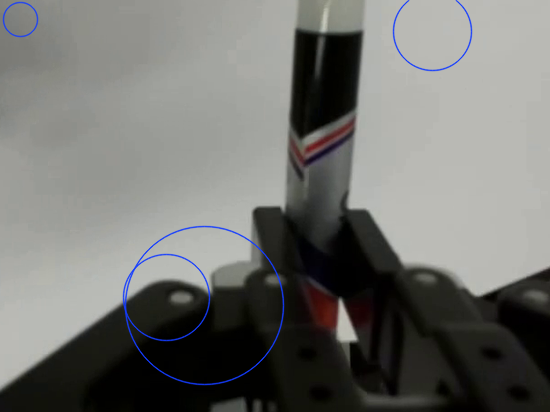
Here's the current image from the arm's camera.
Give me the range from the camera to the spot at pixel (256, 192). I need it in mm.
460 millimeters
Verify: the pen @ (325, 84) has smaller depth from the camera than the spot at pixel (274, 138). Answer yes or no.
yes
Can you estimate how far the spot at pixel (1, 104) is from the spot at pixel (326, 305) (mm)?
269 millimeters
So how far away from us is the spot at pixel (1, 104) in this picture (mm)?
360 millimeters
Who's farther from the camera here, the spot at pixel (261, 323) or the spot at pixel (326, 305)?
the spot at pixel (326, 305)
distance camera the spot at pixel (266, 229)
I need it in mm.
157 millimeters
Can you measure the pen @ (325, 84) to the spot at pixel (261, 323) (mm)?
60 millimeters
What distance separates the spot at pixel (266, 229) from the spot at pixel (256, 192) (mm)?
303 millimeters
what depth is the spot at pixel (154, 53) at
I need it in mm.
376 millimeters
